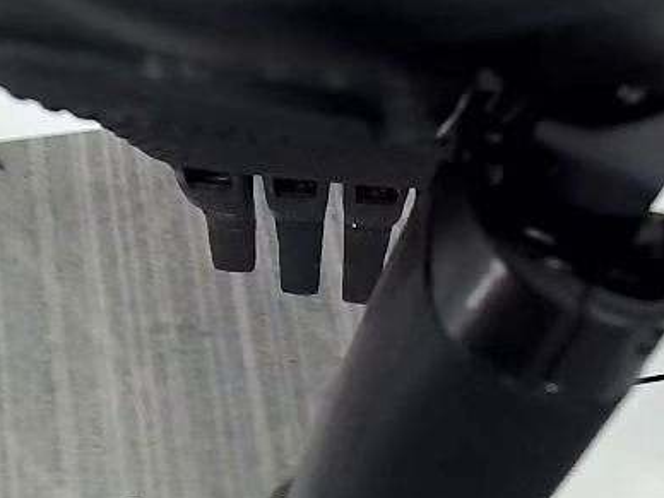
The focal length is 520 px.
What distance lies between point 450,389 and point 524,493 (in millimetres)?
19

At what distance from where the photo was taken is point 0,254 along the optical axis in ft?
2.102

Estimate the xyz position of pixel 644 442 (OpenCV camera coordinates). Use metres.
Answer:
(0.204, 0.126, 0.313)

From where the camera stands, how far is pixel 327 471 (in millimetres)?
69

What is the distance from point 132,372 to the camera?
0.603 m

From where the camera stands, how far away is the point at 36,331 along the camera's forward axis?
0.617m

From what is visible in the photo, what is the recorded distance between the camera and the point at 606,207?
52 mm

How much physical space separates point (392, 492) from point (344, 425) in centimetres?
1.0

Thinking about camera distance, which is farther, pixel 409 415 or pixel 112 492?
pixel 112 492

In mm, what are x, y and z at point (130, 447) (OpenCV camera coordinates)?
(-222, 221, 579)

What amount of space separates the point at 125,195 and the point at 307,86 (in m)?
0.647

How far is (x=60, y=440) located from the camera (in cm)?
58.4

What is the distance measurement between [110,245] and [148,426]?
0.710 ft

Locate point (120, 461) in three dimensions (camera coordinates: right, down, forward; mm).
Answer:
(-232, 235, 575)

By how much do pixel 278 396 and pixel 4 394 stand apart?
0.301 m

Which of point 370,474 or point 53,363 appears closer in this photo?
point 370,474

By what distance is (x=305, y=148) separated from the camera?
7.2 centimetres

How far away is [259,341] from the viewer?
598 millimetres

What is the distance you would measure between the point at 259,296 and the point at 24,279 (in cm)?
26.9

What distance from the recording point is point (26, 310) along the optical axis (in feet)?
2.045
